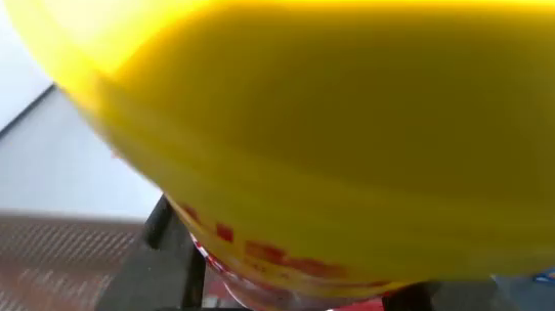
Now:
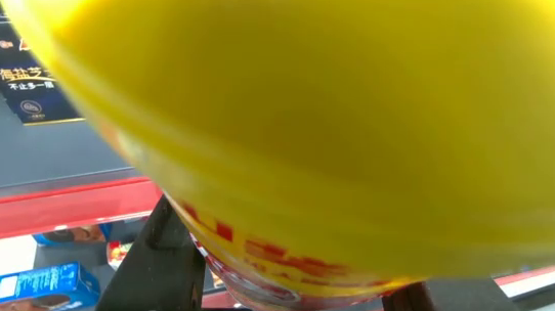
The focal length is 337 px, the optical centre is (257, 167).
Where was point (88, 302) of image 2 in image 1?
hidden
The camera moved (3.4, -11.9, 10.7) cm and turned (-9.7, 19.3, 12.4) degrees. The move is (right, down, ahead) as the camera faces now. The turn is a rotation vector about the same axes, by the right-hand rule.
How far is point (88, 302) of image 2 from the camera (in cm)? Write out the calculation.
Match in image 1: hidden, so can't triangulate
Estimated depth ≈ 58.6 cm
